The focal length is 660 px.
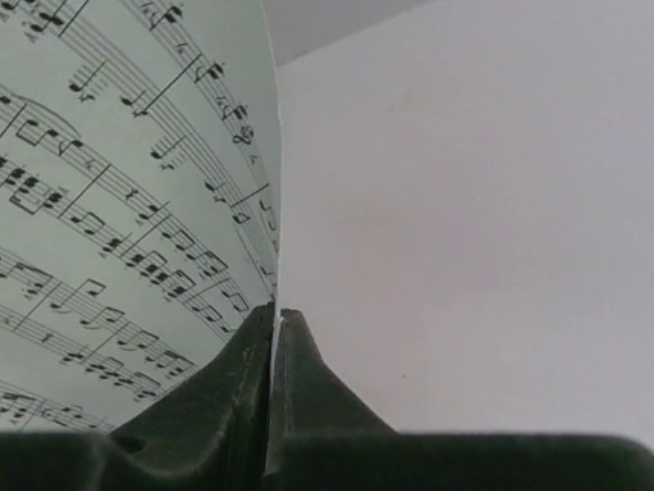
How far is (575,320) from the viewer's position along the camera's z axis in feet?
0.932

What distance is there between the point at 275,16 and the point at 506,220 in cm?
20.2

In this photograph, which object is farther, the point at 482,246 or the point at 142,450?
the point at 482,246

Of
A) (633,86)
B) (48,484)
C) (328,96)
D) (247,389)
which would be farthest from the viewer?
(328,96)

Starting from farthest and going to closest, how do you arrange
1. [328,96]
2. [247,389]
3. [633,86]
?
[328,96] → [633,86] → [247,389]

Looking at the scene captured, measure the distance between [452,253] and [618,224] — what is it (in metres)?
0.077

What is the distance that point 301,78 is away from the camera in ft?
1.438

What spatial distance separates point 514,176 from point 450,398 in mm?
110

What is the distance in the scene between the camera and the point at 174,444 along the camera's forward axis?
7.3 cm

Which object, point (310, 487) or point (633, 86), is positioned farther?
point (633, 86)

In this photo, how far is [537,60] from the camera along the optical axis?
0.337 m

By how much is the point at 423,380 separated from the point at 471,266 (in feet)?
0.194

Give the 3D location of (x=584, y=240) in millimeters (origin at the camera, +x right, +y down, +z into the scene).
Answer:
(112, -2, 293)

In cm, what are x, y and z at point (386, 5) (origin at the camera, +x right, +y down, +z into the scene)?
(3.6, -14.5, 40.0)

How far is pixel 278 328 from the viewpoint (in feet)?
0.423

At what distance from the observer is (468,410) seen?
0.297m

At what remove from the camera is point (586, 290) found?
0.939 ft

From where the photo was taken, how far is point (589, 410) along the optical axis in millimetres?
269

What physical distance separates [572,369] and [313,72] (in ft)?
0.828

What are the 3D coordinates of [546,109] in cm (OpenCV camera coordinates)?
(10.6, -6.7, 32.5)

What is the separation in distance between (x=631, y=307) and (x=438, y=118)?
0.472 feet

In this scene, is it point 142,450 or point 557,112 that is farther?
point 557,112

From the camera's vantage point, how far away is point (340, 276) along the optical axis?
0.363 meters
